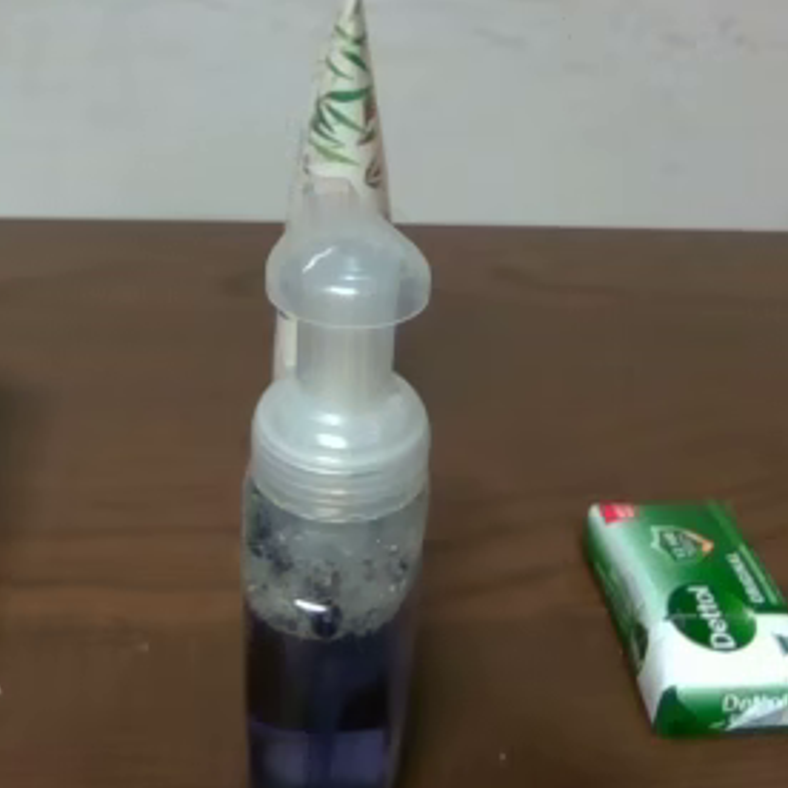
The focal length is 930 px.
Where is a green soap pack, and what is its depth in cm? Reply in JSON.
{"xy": [729, 663], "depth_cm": 28.2}
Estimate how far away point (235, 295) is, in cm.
52.4
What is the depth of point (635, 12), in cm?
56.8
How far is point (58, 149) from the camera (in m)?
0.58
